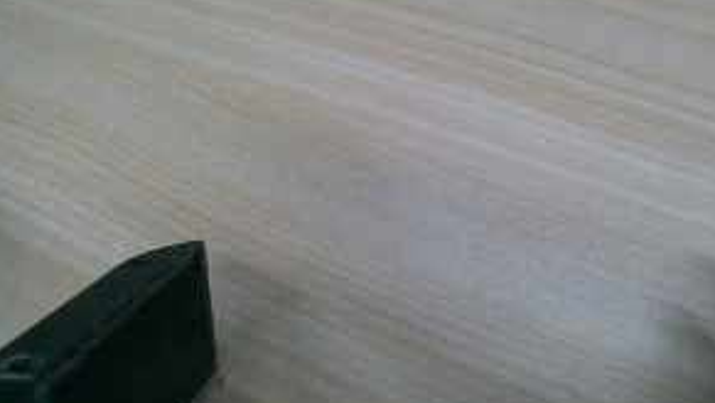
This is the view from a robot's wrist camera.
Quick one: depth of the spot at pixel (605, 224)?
10.7 centimeters.
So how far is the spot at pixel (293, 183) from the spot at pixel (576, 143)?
6.4 centimeters.
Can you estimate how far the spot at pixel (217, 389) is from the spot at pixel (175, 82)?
7.5 centimeters.
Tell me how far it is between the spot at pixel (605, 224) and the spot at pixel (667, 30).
6.1 centimeters.
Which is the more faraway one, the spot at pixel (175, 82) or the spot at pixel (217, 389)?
The spot at pixel (175, 82).
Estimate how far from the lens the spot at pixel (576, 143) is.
11.7 centimeters.
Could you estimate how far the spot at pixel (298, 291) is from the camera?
10.8 centimeters.
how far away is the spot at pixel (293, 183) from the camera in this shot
11.9 centimeters.
